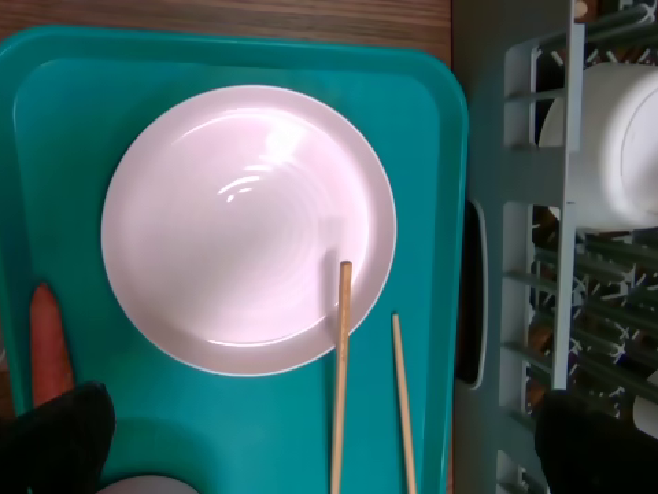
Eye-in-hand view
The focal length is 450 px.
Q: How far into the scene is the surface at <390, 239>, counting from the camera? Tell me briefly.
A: Maybe 31.2 centimeters.
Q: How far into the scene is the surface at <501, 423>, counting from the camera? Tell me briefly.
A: Maybe 32.8 centimeters.
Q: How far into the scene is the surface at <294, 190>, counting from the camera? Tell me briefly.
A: Maybe 30.2 centimeters.
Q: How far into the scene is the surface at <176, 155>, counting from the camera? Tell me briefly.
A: Maybe 27.2 centimeters.
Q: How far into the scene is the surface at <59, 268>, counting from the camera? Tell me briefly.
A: Maybe 27.0 centimeters.
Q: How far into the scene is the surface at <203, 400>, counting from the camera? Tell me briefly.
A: Maybe 31.4 centimeters.
